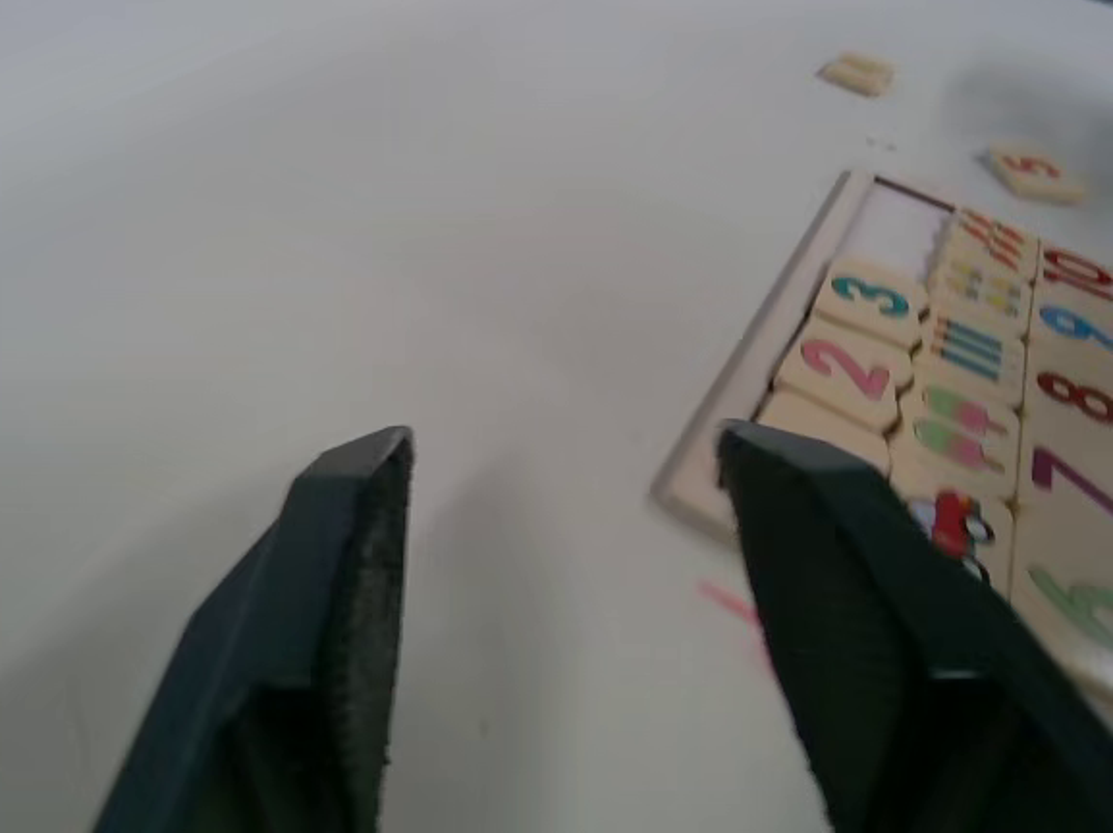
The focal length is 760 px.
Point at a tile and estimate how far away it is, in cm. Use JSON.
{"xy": [793, 413], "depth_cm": 17.5}
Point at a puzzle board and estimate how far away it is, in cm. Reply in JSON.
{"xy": [926, 336], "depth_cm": 20.7}
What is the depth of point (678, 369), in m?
0.19
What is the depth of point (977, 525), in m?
0.16
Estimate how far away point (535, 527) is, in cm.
14.5
